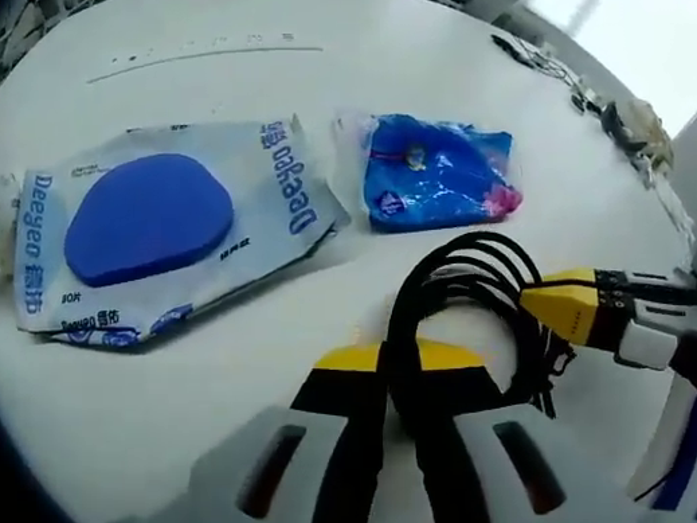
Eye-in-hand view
1. Between the white desk at pixel (200, 36) and the blue bag at pixel (439, 174), how far is it?
That's roughly 0.327 m.
2. What's the minimum gripper opening that fits around the blue bag at pixel (439, 174)?
0.073 m wide.
3. What's the depth to the blue bag at pixel (439, 174)?
The depth is 0.202 m.
4. Tell me how far into the scene the white desk at pixel (200, 36) sits, measured from the camera.
About 0.233 m.
5. What's the camera's distance to the pouch at pixel (160, 225)?
0.109 m, roughly.
